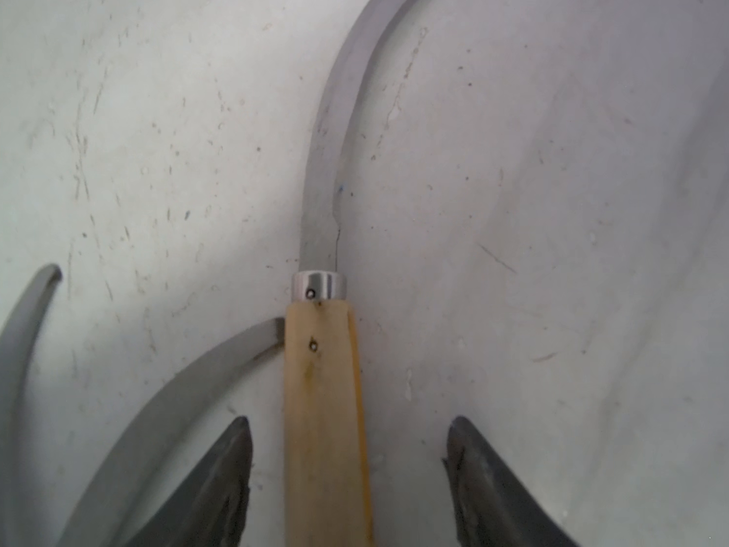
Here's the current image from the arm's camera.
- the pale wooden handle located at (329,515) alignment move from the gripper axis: 0.7 cm to the left; 0.3 cm down
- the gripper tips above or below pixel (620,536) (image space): above
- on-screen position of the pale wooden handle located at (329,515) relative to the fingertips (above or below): below
